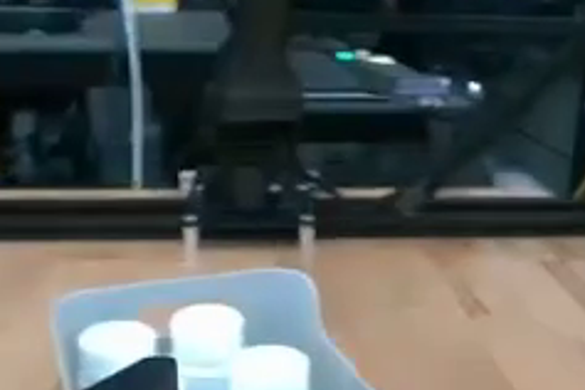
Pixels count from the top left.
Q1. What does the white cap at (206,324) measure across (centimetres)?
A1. approx. 4 centimetres

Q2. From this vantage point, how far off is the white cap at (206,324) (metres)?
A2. approx. 0.40 metres

